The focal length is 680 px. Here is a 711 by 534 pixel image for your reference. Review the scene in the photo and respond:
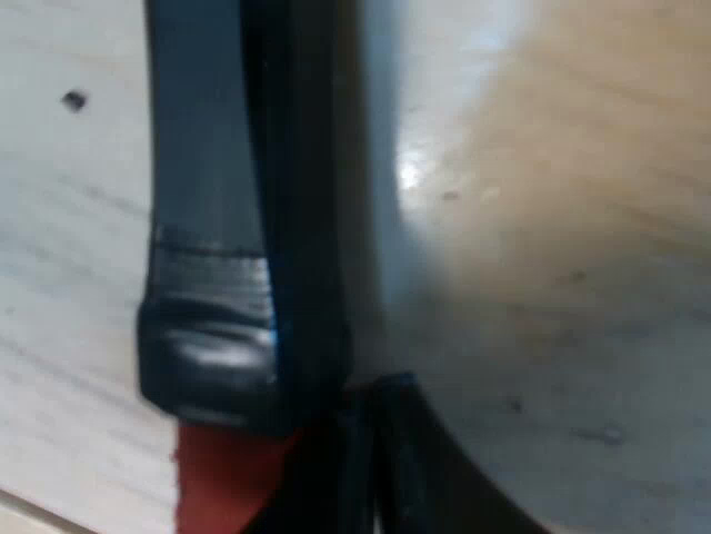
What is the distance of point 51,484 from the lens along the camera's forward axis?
0.515ft

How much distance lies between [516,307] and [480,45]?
1.53 inches

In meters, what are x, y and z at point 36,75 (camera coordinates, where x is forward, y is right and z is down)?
(0.118, -0.057, -0.035)

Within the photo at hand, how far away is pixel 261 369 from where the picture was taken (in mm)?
89

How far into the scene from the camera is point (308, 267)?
0.303 ft

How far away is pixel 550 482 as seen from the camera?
114 mm

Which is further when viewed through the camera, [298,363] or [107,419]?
[107,419]

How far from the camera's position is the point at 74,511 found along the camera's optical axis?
0.518 feet

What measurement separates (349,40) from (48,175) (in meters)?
0.063

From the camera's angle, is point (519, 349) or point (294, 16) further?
point (519, 349)

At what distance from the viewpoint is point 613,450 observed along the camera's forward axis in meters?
0.108

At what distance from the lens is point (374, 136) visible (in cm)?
10.3

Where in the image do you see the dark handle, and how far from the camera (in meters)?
(222,223), 0.086 meters

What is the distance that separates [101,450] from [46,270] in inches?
1.62

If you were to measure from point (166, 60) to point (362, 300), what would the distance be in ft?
0.161

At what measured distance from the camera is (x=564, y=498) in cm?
11.4

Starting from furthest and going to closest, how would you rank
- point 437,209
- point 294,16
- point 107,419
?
point 107,419 > point 437,209 > point 294,16

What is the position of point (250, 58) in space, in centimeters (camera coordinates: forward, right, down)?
(7.9, -1.3, -2.6)
